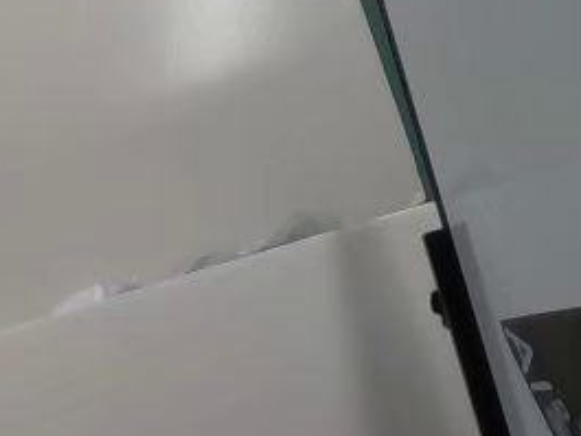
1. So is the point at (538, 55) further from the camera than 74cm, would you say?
No.
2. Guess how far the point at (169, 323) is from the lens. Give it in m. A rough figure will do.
It's roughly 1.10m from the lens.
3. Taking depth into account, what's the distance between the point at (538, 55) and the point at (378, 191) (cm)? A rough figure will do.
Around 74cm.
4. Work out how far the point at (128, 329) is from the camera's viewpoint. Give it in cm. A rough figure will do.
Somewhere near 110cm.
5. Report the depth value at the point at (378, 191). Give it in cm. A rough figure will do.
Roughly 133cm from the viewpoint.
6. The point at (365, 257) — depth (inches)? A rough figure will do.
The camera is 44in from the point at (365, 257).
